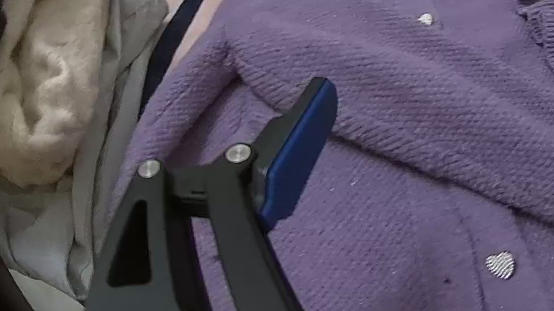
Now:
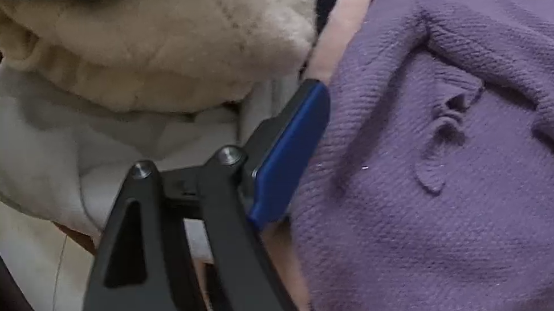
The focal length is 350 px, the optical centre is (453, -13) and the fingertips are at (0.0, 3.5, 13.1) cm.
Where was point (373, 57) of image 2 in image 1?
[158, 114]
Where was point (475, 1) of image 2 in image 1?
[295, 10]
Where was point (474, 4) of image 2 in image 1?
[286, 16]
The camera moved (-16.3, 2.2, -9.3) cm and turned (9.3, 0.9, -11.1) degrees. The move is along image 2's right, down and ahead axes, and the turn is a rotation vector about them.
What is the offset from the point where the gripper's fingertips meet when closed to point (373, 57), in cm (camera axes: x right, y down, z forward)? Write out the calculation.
In image 1: (158, 114)
Lens distortion: too large to triangulate
Depth by eye: about 24.0 cm
Right of the camera: about -5.7 cm
Down from the camera: about 4.9 cm
Offset = (right, down, depth) - fingertips = (-5.7, 4.9, 24.0) - (0.0, 3.5, 13.1) = (-5.7, 1.4, 10.9) cm
Between the fingers? no
